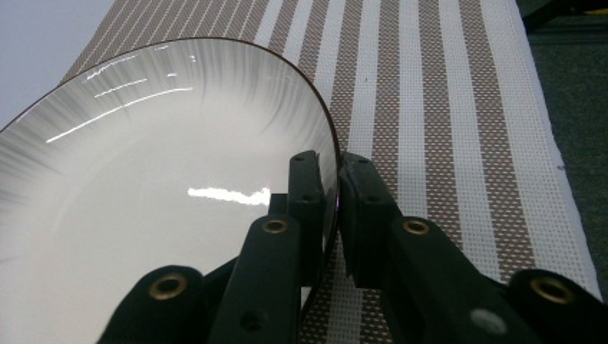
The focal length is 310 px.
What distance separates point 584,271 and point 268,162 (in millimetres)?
119

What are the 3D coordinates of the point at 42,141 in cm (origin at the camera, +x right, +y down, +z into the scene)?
(-14.0, -1.6, 16.6)

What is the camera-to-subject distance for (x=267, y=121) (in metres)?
0.14

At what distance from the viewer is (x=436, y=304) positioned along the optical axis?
0.05 m

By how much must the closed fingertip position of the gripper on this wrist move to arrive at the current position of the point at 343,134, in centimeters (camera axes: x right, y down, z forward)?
(1.0, -2.4, 3.4)

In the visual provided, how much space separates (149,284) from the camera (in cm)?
5.6

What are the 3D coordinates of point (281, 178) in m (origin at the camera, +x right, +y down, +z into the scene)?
(-0.009, 0.003, 0.132)

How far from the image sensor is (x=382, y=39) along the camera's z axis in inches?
6.89

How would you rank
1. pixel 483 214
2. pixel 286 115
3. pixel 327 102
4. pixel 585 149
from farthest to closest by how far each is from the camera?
pixel 585 149, pixel 327 102, pixel 286 115, pixel 483 214

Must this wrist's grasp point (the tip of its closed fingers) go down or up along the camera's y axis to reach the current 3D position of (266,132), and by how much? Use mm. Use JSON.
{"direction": "up", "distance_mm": 25}

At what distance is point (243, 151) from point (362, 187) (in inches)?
3.17

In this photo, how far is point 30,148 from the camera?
164mm

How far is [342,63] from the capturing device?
17.2 cm

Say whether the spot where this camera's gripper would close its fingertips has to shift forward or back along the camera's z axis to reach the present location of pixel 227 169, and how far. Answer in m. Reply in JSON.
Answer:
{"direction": "forward", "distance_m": 0.036}

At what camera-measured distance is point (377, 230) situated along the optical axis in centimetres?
7.5

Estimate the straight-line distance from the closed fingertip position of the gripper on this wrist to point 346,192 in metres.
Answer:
0.03

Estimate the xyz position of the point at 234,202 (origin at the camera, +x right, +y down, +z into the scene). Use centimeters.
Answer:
(-3.1, 1.4, 13.8)

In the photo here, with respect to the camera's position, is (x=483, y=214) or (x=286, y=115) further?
(x=286, y=115)

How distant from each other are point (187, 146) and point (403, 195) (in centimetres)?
11.1

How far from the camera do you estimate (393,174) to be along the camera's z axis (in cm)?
13.0

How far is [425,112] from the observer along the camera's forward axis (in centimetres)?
14.3

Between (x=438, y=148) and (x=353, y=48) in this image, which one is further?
(x=353, y=48)

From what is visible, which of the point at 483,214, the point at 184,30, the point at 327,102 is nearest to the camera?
the point at 483,214

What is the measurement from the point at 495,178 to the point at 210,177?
124 mm

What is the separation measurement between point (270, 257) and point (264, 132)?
9.1cm

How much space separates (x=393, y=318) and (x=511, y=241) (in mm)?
66

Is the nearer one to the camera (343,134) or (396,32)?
(343,134)
